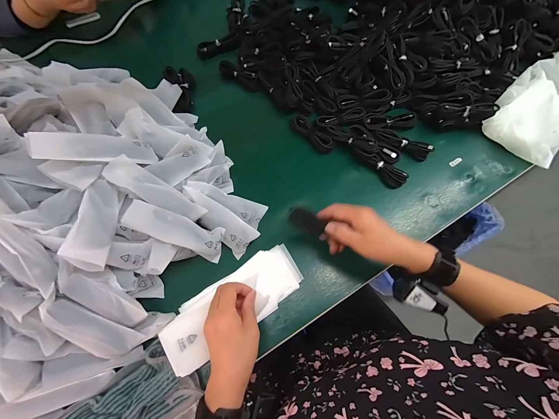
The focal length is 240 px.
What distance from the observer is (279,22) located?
22.24 inches

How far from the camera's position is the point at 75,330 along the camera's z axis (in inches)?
12.10

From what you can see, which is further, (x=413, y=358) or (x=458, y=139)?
(x=458, y=139)

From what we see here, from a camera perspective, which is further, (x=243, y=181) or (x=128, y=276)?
(x=243, y=181)

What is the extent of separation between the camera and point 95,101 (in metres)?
0.425

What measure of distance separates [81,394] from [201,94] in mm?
608

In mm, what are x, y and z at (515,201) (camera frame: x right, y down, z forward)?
(1045, -34, 1074)

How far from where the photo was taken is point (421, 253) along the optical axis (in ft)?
1.023

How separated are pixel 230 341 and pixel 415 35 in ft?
2.318

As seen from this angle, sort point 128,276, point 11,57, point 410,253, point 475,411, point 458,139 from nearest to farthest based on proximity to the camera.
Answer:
point 475,411, point 410,253, point 128,276, point 458,139, point 11,57

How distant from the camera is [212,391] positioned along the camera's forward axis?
0.287 m

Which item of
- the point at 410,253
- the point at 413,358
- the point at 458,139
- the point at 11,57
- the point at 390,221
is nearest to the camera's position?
the point at 413,358

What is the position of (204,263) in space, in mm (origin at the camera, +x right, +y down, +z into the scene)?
(-127, 92, 413)

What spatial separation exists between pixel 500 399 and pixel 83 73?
2.670ft

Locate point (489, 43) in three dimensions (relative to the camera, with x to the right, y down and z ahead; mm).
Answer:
(458, -362, 531)

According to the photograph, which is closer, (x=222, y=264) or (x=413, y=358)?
(x=413, y=358)

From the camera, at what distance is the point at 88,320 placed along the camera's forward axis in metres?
0.317

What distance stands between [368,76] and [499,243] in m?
1.205

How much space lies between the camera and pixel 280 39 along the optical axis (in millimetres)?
564

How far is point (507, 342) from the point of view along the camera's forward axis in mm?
275

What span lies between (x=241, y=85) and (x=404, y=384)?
2.018 ft

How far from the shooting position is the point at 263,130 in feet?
2.144

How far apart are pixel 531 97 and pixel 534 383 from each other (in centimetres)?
52.9
